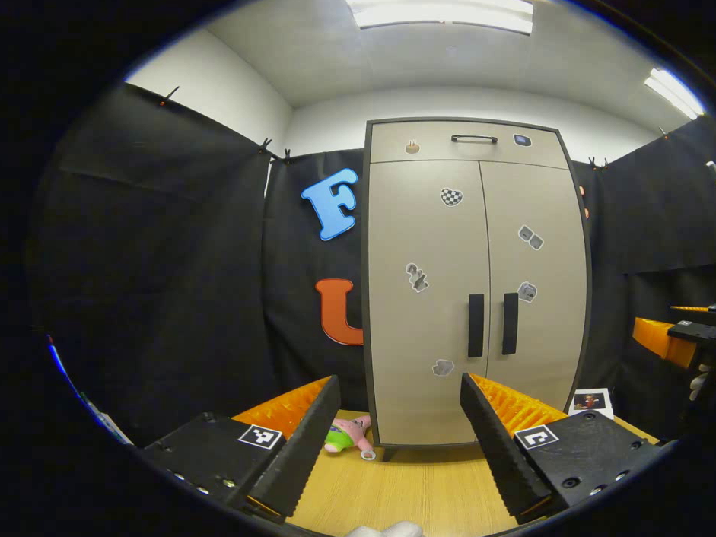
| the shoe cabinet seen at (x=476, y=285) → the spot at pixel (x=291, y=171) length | 1.003 m |
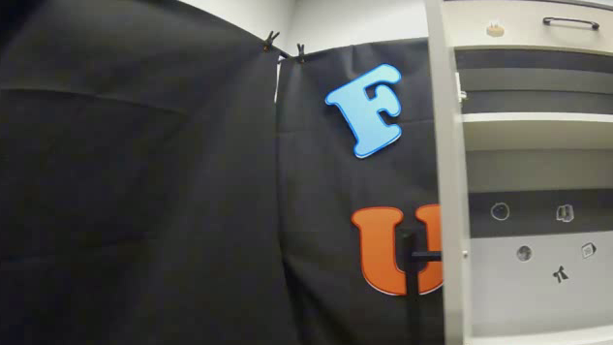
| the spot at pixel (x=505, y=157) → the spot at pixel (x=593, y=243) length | 0.315 m |
